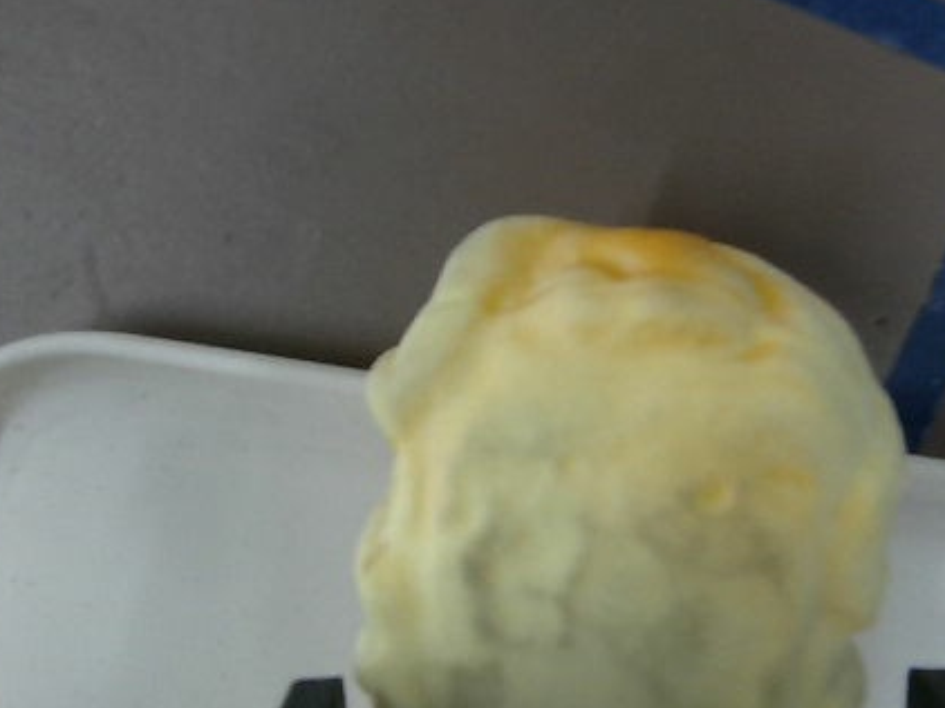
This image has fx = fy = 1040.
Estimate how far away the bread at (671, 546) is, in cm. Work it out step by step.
Real size ≈ 6.6 cm
Edge pixels: (361, 540), (888, 551)
Size in pixels = √((888 − 361)² + (551 − 540)²) = 527 px
Distance = focal length × real size ÷ size in pixels = 1040 × 6.6 ÷ 527 = 13.0 cm
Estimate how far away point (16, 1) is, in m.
0.16
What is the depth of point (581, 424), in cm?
12.2
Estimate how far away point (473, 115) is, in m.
0.17
